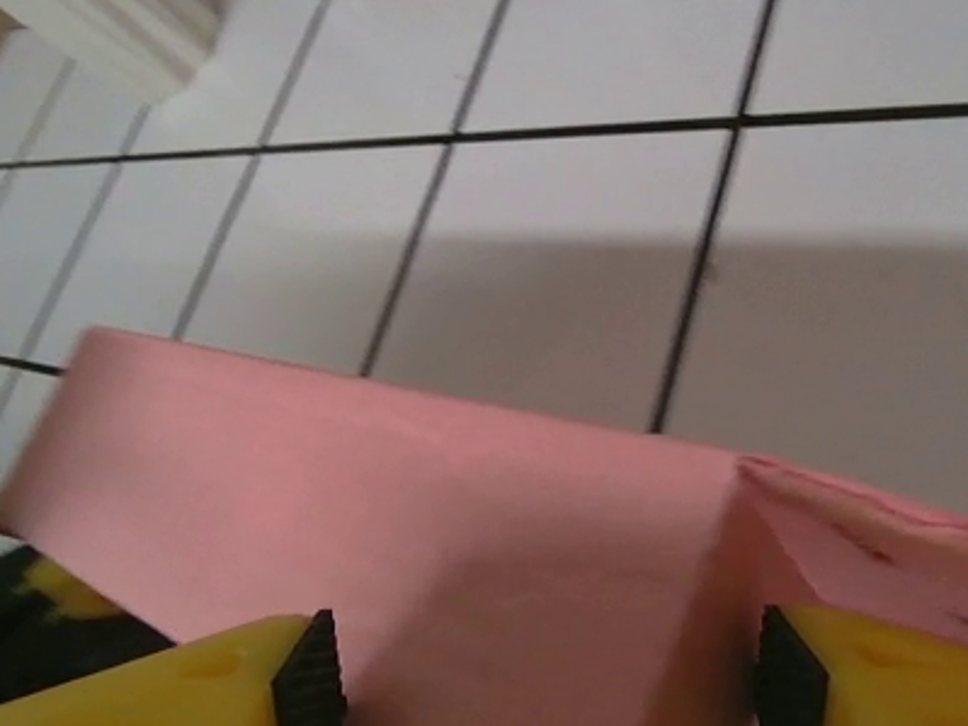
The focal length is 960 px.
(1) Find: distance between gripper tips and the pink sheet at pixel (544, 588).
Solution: about 0.7 centimeters
